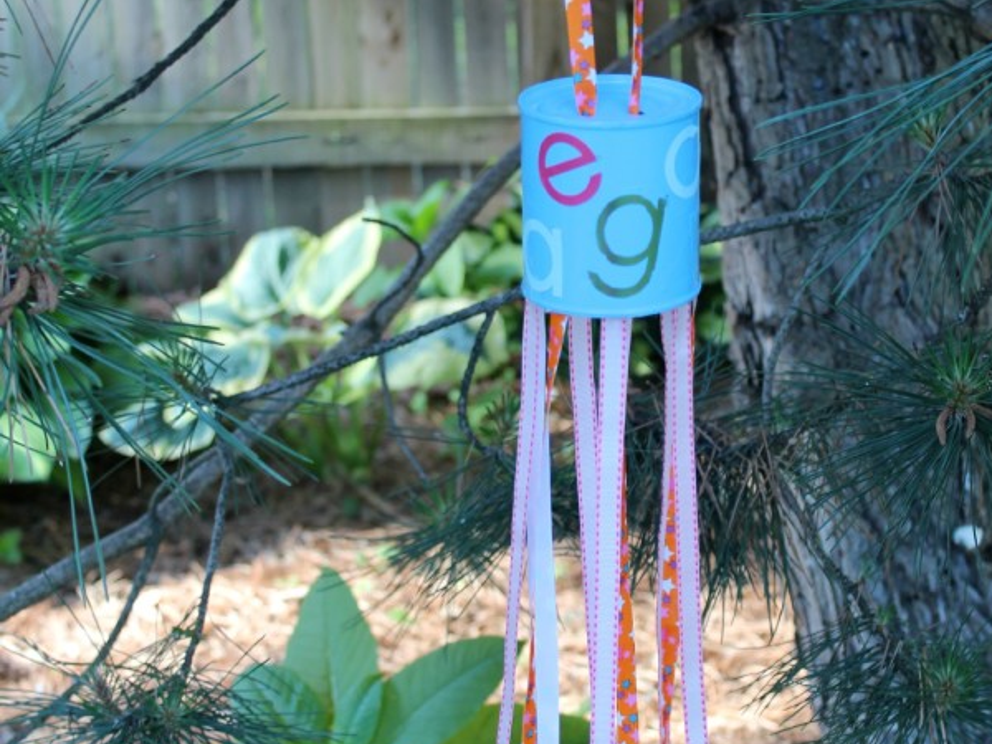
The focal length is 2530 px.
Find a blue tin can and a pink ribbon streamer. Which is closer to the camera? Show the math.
Blue tin can: at (612, 199), depth ≈ 132.9 cm
Pink ribbon streamer: at (518, 544), depth ≈ 150.9 cm
Comparison: 132.9 < 150.9
Answer: blue tin can
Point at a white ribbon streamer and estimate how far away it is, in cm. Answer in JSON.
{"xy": [693, 610], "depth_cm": 145.3}
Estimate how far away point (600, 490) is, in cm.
140.4
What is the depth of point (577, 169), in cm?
133.1
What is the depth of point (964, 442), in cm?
148.5
